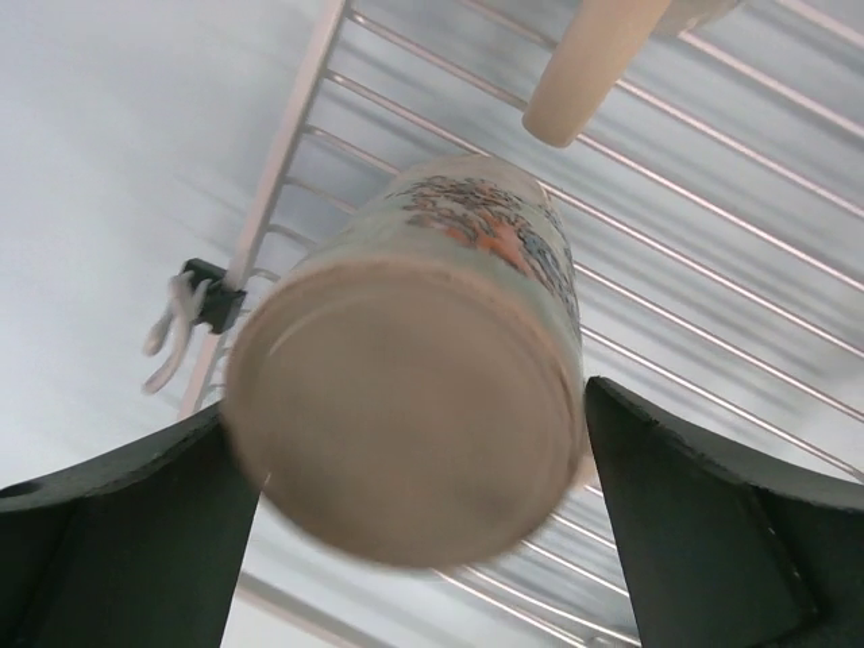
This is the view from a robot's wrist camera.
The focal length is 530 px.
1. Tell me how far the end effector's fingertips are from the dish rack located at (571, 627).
My estimate: 11.4 inches.
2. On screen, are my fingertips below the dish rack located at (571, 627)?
No.
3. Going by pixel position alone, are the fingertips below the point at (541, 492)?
No.
